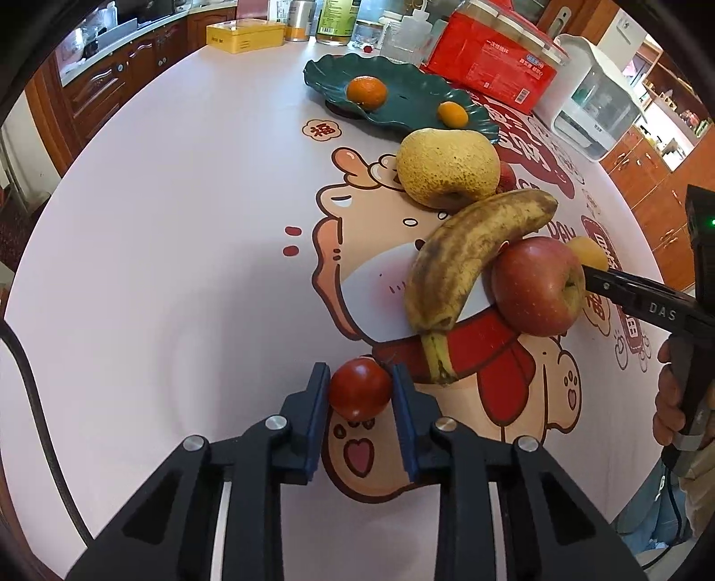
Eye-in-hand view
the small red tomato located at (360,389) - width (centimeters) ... 2.7
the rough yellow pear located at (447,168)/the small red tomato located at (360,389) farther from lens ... rough yellow pear
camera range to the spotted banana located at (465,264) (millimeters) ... 135
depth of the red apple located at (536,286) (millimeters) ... 127
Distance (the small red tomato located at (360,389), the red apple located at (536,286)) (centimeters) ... 10.9
